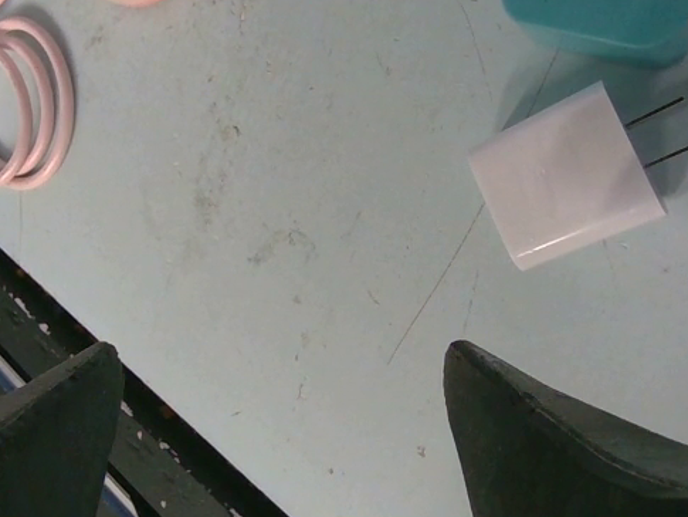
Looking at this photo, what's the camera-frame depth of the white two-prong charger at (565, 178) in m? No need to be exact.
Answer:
0.18
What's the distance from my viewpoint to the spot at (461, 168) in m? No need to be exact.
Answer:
0.22
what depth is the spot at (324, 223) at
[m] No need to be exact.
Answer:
0.25
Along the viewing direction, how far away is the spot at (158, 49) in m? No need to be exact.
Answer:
0.29
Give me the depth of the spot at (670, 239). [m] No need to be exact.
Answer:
0.19
